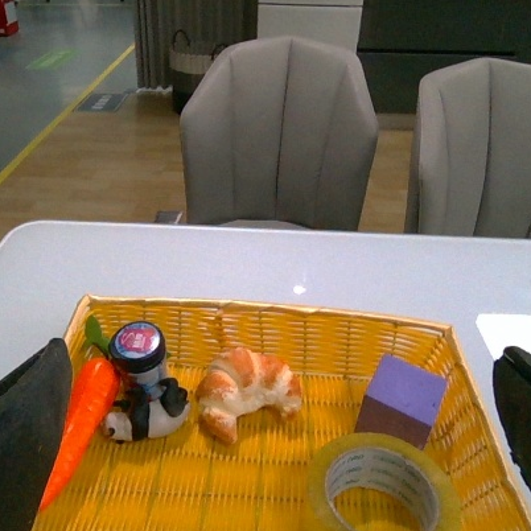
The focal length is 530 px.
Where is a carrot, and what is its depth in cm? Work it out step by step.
Location: (82, 422)
Endpoints: (46, 507), (107, 359)
Apparent size = √((107 - 46)² + (507 - 359)²) = 160 px
True size ≈ 12.6 cm
Distance = focal length · true size / apparent size = 530 · 12.6 / 160 = 41.7 cm
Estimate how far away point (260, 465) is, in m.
0.454
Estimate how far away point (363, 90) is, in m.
1.014
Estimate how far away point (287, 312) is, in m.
0.532
